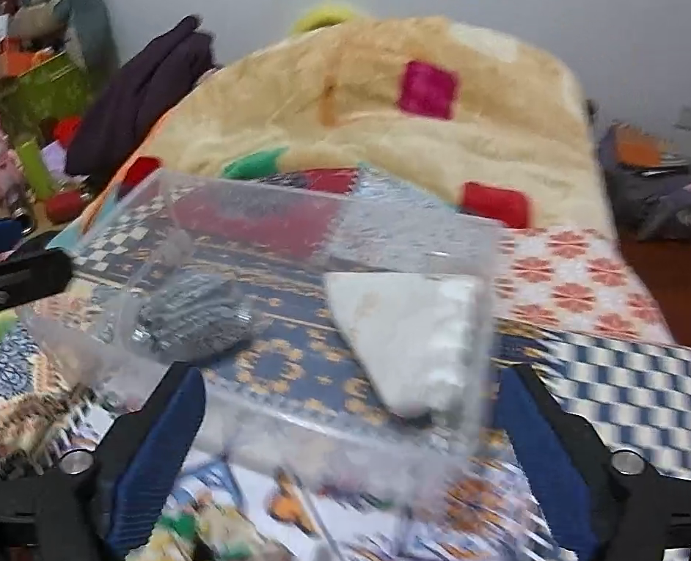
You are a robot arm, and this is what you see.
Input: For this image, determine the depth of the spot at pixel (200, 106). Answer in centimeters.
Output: 72.2cm
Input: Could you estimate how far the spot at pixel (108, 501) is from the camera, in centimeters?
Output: 6.5cm
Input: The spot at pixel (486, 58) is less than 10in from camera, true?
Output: no
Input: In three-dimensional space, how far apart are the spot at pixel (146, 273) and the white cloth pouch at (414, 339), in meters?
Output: 0.211m
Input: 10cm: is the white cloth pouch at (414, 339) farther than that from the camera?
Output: yes
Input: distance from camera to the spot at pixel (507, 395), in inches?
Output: 4.2in
